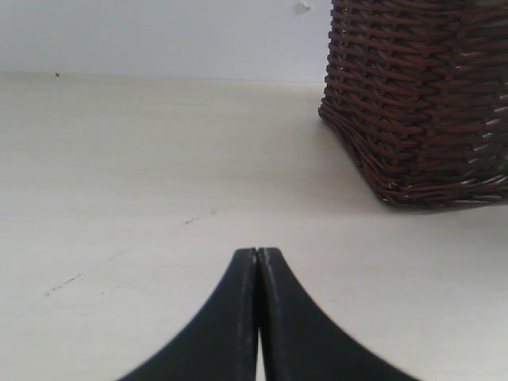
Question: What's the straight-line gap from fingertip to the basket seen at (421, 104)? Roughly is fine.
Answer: The distance from the fingertips to the basket seen at (421, 104) is 29 cm.

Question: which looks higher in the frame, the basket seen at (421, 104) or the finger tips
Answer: The basket seen at (421, 104) is higher in the frame.

